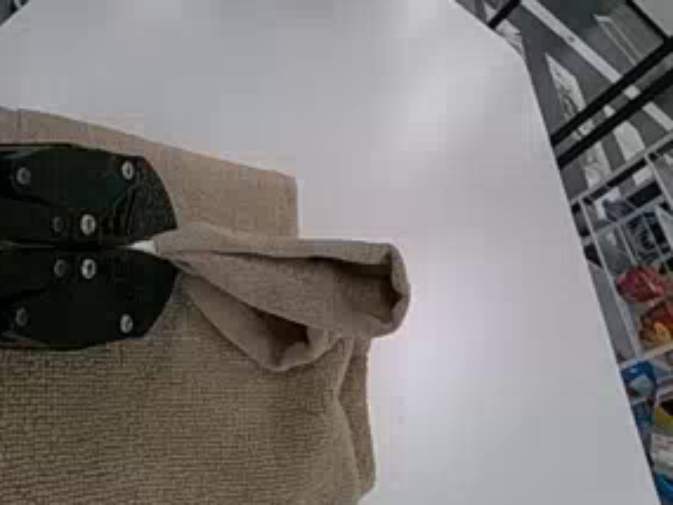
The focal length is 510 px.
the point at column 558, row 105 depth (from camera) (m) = 3.7
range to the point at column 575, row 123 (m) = 2.1
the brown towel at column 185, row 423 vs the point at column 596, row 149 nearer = brown towel at column 185, row 423
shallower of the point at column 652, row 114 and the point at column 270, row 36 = point at column 270, row 36
